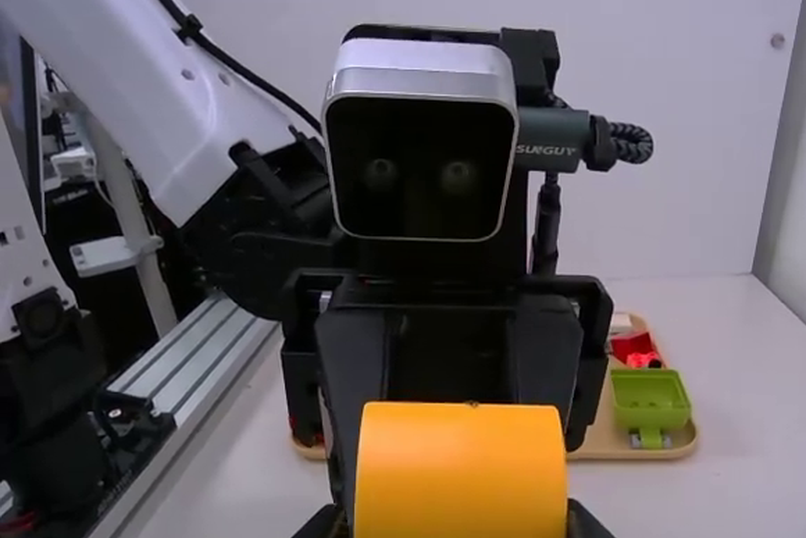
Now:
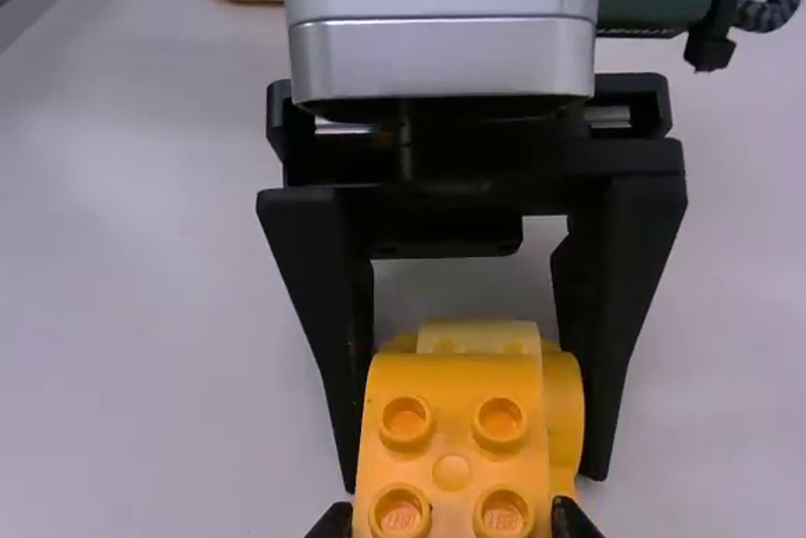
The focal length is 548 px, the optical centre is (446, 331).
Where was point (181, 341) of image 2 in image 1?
out of view
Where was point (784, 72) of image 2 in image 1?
[719, 528]
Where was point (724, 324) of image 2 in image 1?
out of view
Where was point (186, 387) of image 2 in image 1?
out of view
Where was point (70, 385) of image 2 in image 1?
out of view
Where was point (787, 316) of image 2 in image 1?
out of view
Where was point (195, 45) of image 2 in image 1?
[280, 502]
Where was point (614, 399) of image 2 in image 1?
out of view
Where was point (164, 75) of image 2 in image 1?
[256, 537]
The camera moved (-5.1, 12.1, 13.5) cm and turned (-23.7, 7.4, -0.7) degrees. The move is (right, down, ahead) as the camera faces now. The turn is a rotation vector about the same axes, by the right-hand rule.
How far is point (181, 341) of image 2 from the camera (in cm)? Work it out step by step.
In image 1: out of view, so can't triangulate
Depth ≈ 18.7 cm
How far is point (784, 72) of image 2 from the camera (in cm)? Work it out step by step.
In image 1: (719, 528)
Lens distortion: small
Corrected for the turn = (719, 528) rotated by (23.7, -7.4, 0.7) degrees = (622, 292)
Parallax in y = 292 - 72 = 220 px
Pixels from centre = 292 - 331 = -39 px
Depth = (focal length · move down - pixels from centre · move ahead) / parallax = (548 · 12.1 - (-39) · 13.5) / 220 = (6630.8 - (-526.5)) / 220 = 7157.3 / 220 = 32.5 cm
